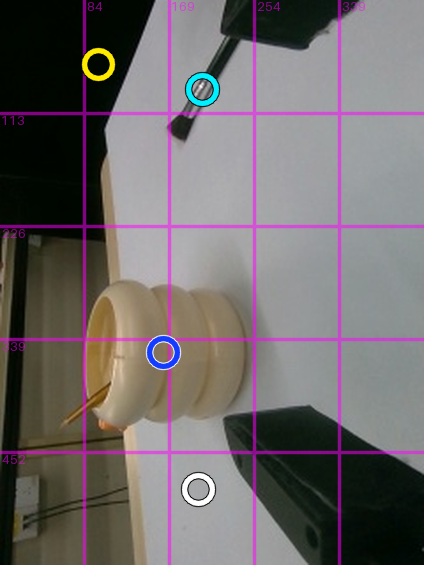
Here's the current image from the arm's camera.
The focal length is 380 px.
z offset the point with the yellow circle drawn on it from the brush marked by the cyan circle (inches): 28.5
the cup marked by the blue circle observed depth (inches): 9.8
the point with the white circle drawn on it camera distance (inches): 13.0
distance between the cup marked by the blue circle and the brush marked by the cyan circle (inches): 10.8
